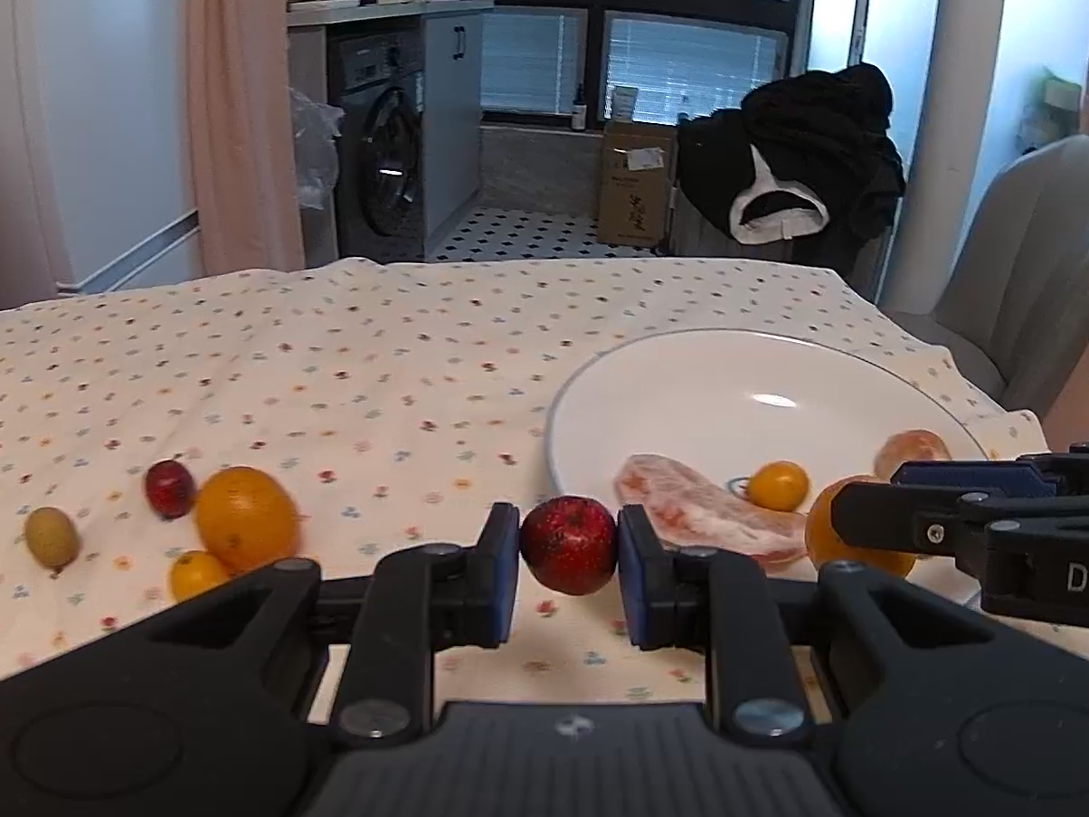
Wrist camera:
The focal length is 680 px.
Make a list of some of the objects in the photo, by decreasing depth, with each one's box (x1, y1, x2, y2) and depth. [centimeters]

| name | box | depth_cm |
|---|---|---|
| cardboard box | [597, 120, 677, 247] | 240.2 |
| black washing machine | [327, 22, 426, 263] | 163.3 |
| black jacket | [678, 63, 904, 275] | 110.5 |
| white plate | [545, 329, 985, 509] | 34.1 |
| green olive | [24, 507, 80, 571] | 21.6 |

